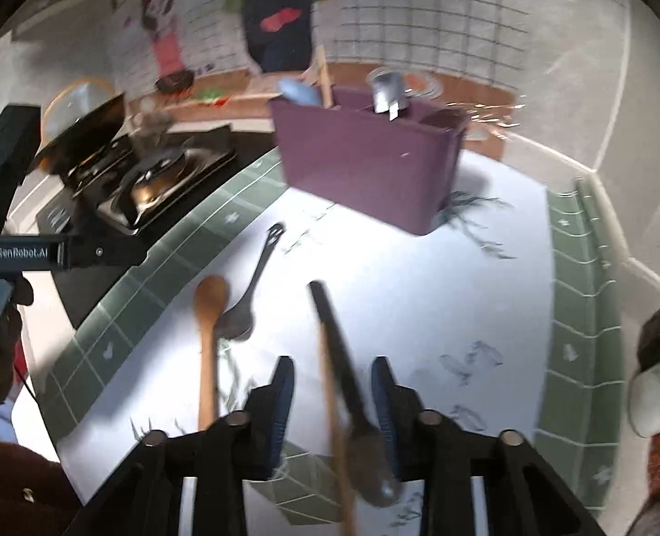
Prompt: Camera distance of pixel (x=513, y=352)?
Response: around 0.168 meters

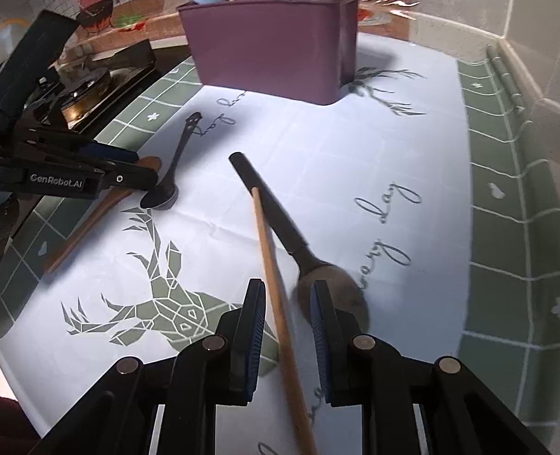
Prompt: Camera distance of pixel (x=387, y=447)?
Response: around 0.043 meters

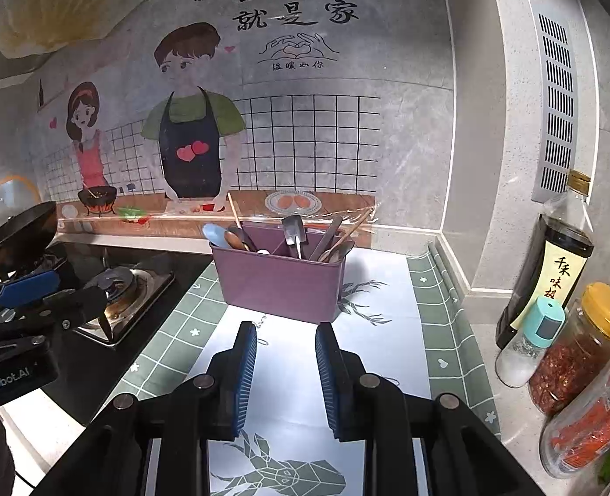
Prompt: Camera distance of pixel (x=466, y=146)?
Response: around 0.376 meters

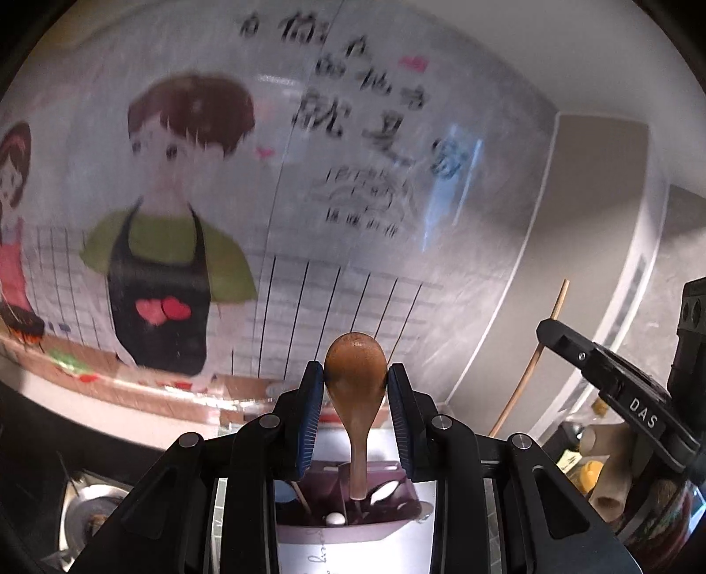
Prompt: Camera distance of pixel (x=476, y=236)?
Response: around 0.369 meters

